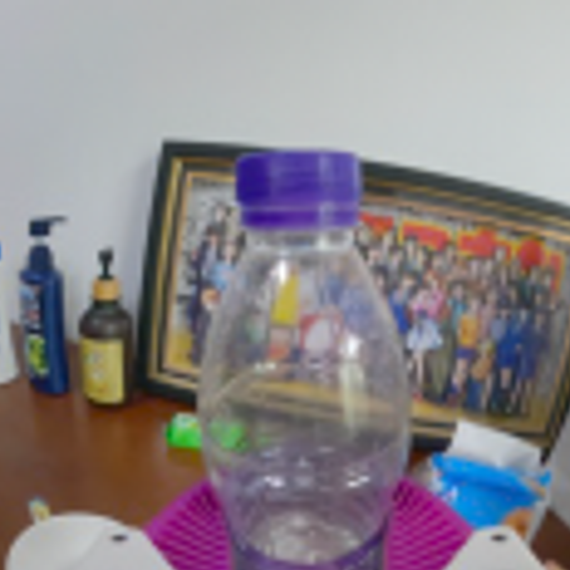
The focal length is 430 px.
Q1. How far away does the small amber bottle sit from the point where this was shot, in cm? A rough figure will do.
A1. The small amber bottle sits about 49 centimeters away.

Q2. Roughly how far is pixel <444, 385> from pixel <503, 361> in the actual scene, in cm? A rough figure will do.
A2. Best guess: 8 centimeters.

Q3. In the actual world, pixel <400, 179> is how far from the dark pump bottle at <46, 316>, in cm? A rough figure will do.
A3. About 47 centimeters apart.

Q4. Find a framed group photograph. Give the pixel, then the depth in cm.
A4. <498, 287>, 49 centimeters

